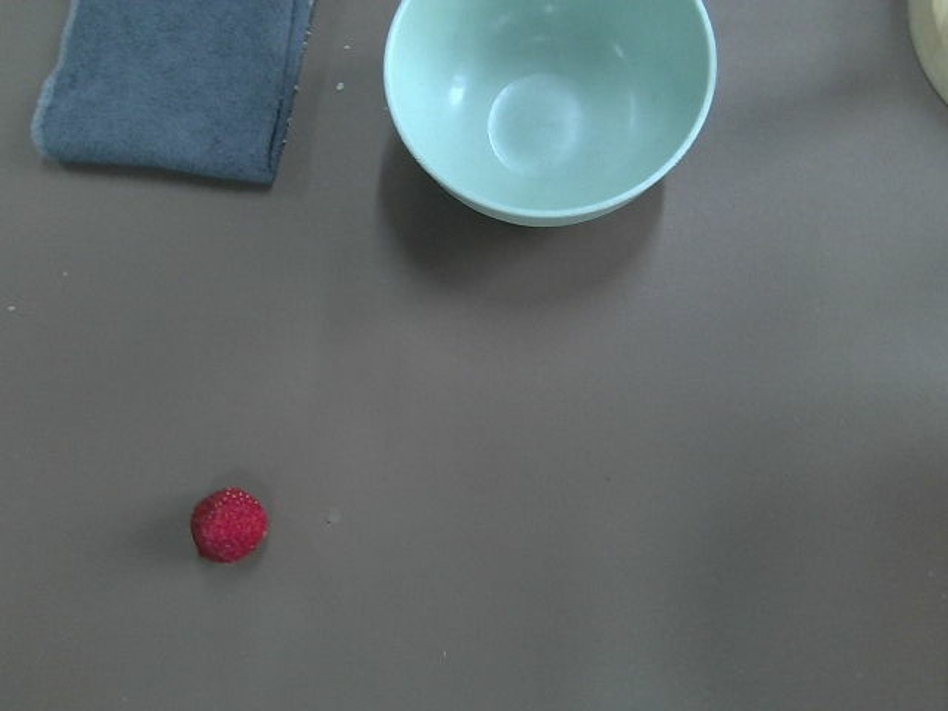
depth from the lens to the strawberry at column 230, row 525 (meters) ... 0.28
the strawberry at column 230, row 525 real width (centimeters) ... 3
